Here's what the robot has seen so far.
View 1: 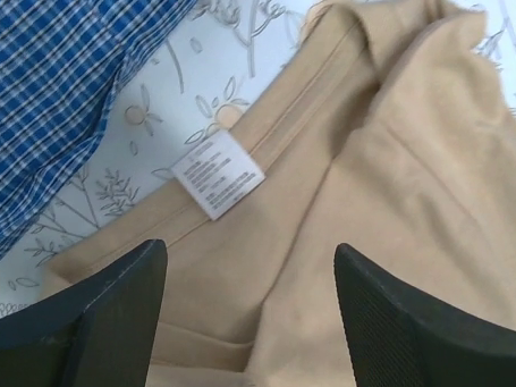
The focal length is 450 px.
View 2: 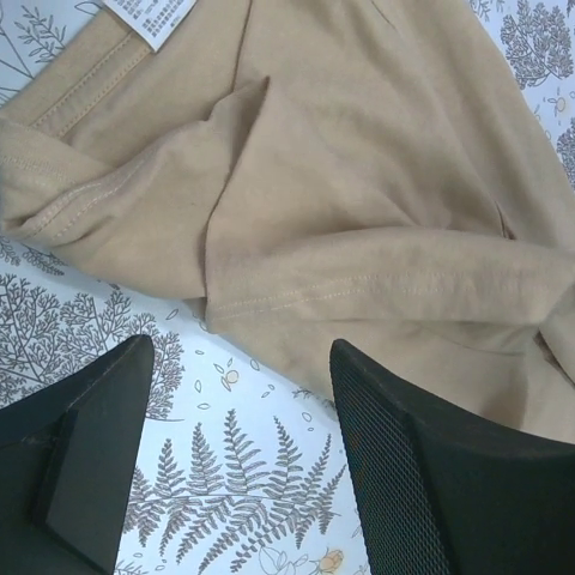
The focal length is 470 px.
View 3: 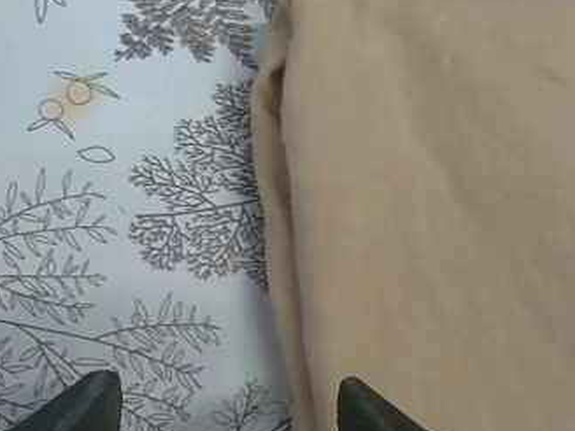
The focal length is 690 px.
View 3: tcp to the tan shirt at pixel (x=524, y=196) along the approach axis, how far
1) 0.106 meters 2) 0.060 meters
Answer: 2
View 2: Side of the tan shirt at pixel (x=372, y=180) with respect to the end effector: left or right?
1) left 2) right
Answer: 2
